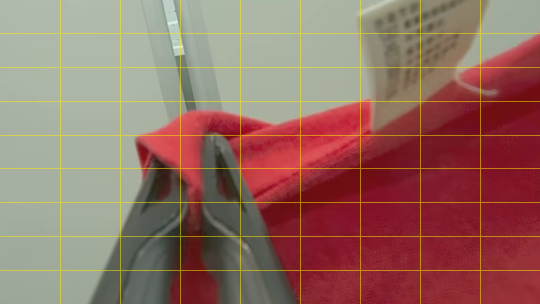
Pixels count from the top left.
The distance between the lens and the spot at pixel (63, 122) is 55.5cm.
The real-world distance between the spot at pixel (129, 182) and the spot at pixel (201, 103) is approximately 15.9cm.
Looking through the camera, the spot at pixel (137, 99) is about 60.3cm away.
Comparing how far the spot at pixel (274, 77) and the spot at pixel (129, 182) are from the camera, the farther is the spot at pixel (274, 77).
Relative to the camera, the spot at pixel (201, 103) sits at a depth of 63.8cm.
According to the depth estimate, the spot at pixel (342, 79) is 74.8cm from the camera.
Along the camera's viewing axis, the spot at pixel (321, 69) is 73.2cm out.
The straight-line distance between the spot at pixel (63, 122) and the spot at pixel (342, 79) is 45.3cm.
